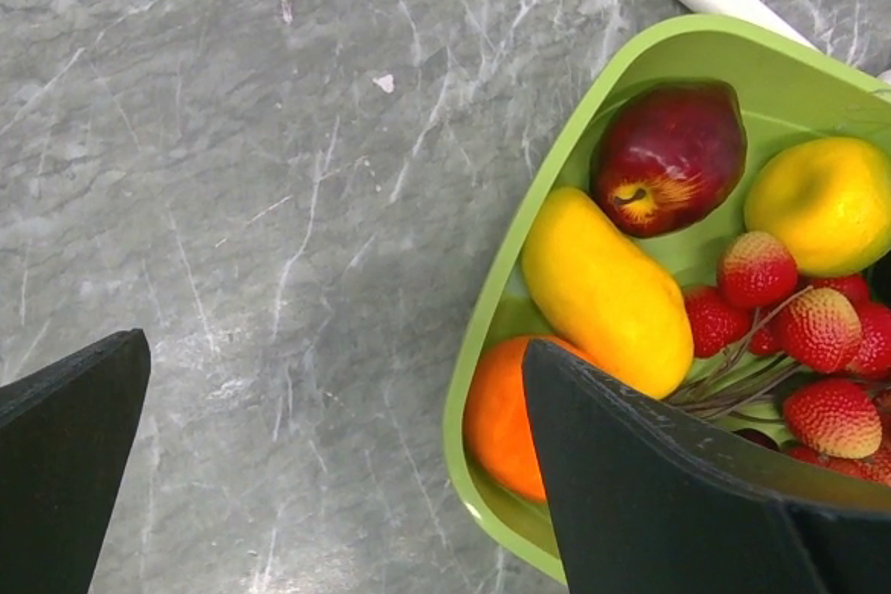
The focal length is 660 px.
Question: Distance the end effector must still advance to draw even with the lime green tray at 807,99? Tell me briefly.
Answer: 0.203m ahead.

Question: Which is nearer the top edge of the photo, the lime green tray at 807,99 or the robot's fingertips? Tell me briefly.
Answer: The lime green tray at 807,99 is closer to the top edge than the robot's fingertips.

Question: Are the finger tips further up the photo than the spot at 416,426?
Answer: Yes.

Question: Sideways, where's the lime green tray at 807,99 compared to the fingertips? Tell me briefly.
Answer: My estimate is 0.235m to the right.

